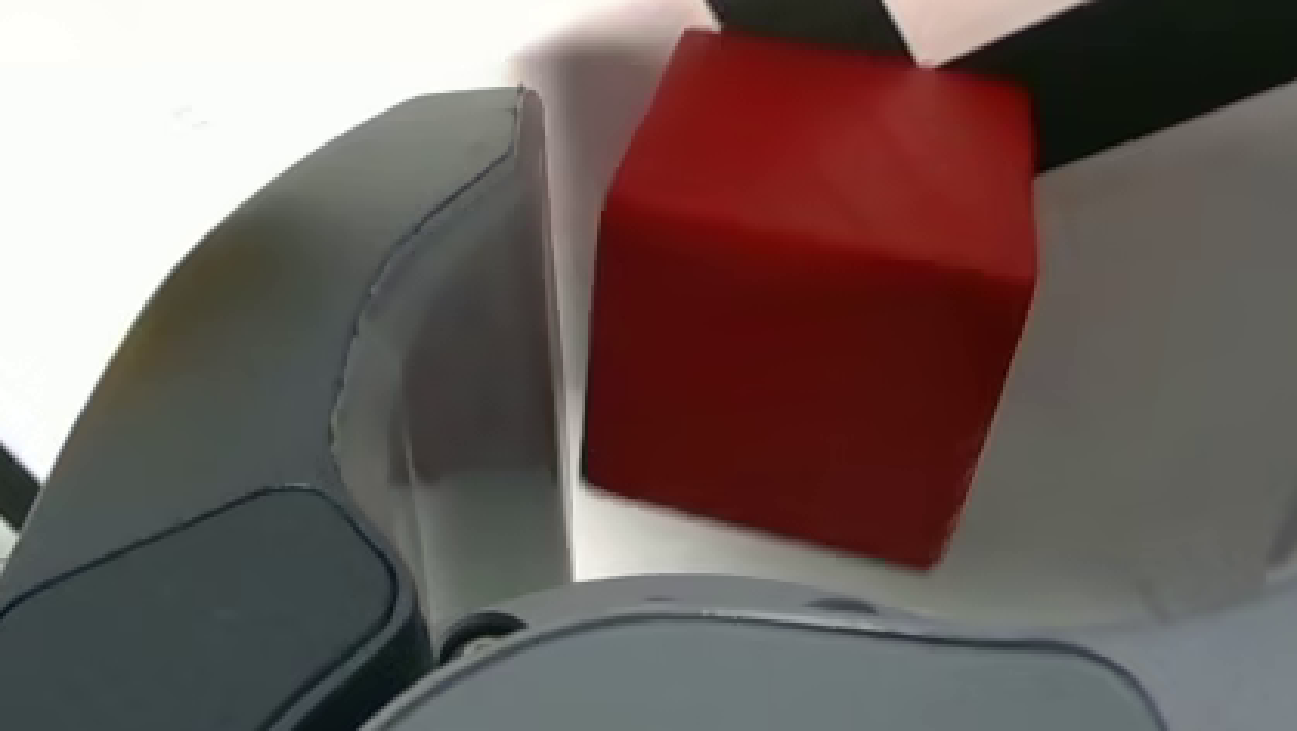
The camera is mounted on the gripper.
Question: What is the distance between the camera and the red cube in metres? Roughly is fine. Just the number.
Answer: 0.11

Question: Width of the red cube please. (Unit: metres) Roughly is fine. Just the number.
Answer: 0.04

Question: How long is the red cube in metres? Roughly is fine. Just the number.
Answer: 0.05

